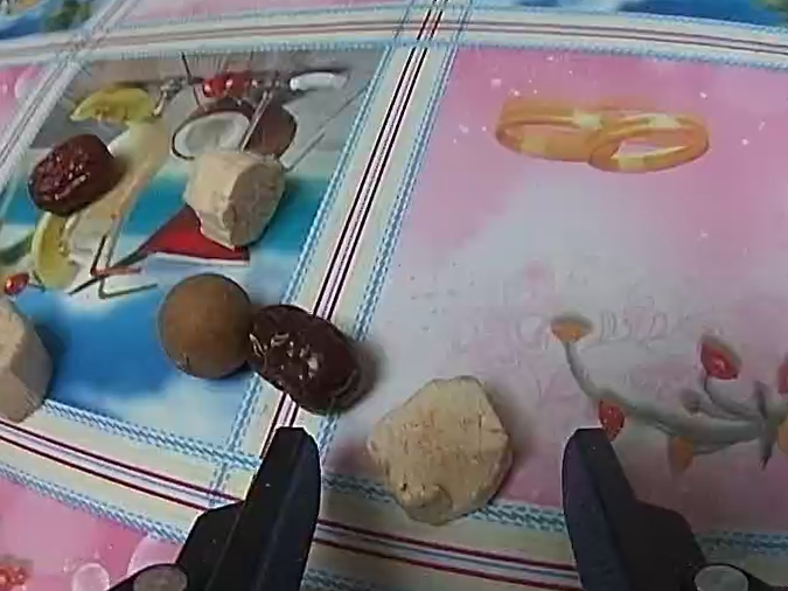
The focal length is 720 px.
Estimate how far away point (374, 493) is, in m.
0.134
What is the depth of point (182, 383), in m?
0.155
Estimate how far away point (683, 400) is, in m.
0.135
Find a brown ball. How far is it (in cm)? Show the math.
Pixel: (204, 315)
Edges: (196, 377), (211, 274)
Size in the image = √((211 − 196)² + (377 − 274)²) = 104 px
Actual size ≈ 2.2 cm
Distance from the camera = focal length × actual size ÷ size in the image = 720 × 2.2 ÷ 104 = 15.2 cm
